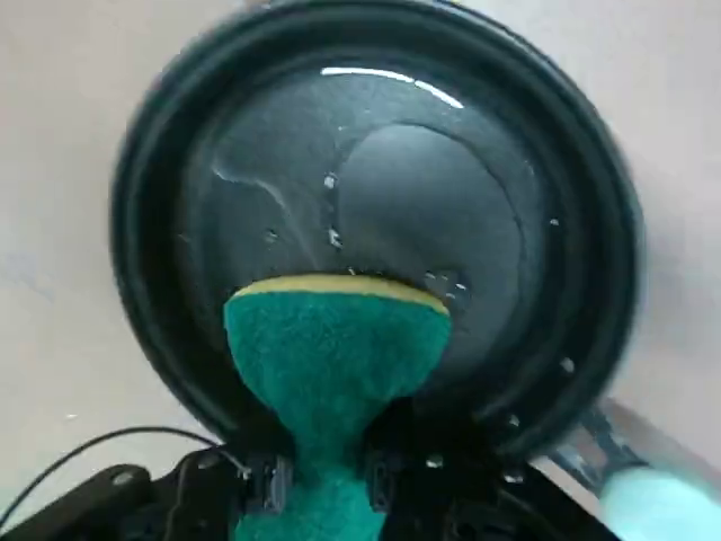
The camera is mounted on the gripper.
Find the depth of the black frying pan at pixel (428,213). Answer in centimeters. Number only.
14.6
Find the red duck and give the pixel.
Red duck not visible
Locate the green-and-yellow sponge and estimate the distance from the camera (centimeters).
(327,349), 12.3 cm
